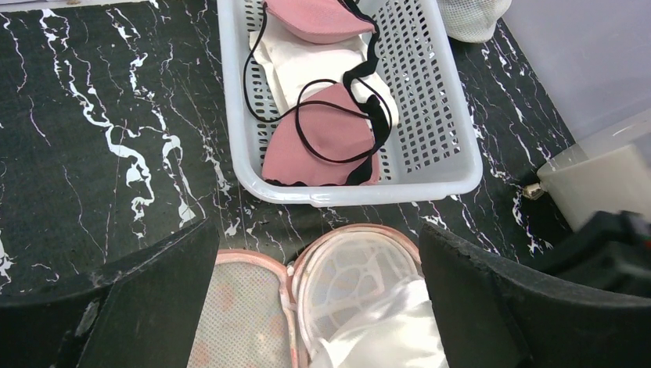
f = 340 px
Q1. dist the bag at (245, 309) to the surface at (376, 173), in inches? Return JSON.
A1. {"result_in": 7.4}

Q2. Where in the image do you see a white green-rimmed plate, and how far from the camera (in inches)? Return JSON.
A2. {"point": null, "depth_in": null}

